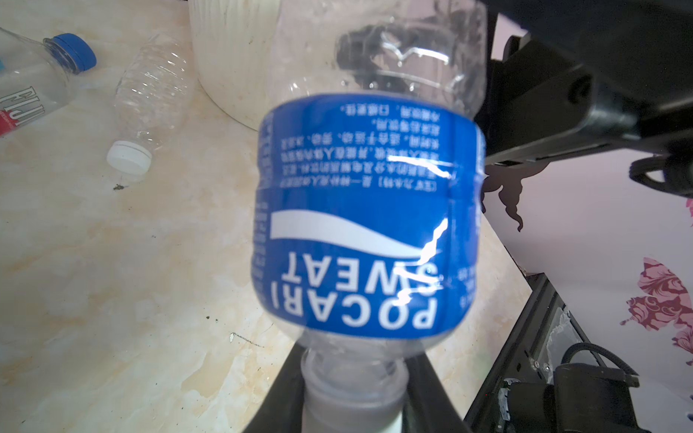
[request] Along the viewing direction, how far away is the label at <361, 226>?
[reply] about 5.0 centimetres
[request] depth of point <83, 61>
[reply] about 25.7 centimetres
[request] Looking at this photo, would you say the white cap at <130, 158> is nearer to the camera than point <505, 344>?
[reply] yep
